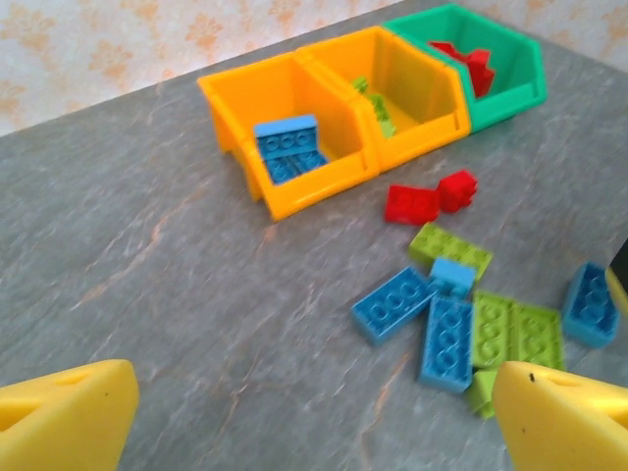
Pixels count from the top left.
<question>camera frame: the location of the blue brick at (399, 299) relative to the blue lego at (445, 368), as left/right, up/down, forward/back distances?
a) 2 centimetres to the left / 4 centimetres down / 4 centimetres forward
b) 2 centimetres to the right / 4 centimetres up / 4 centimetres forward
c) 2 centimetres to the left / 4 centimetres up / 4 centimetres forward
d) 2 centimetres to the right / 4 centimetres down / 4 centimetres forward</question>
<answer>c)</answer>
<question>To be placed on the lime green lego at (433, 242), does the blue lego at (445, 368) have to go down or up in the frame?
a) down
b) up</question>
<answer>b)</answer>
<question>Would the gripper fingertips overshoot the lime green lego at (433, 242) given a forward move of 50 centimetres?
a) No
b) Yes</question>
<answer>b)</answer>
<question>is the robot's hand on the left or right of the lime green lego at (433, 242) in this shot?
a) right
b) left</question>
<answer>b)</answer>
